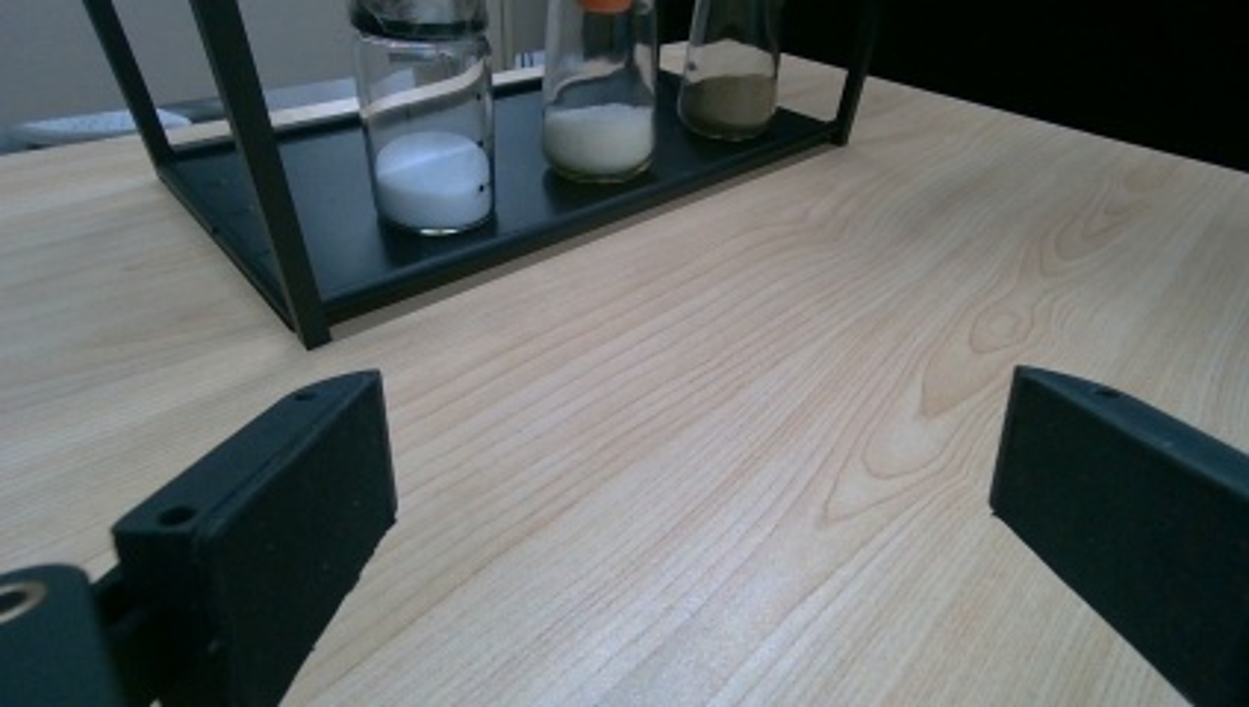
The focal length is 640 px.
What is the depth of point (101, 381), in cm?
22.1
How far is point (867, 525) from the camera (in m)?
0.196
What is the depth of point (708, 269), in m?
0.320
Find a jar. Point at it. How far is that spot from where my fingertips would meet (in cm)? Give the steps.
Where the fingertips would meet: at (682, 391), depth ~ 11.2 cm
Jar: at (599, 30), depth ~ 32.6 cm
Forward = object depth - fingertip depth = 32.6 - 11.2 = 21.4 cm
Right of the fingertips ~ -2.2 cm
Down from the fingertips ~ -17.2 cm
Straight-line distance = sqrt(forward**2 + right**2 + down**2) = sqrt(21.4**2 + (-2.2)**2 + (-17.2)**2) = 27.5 cm
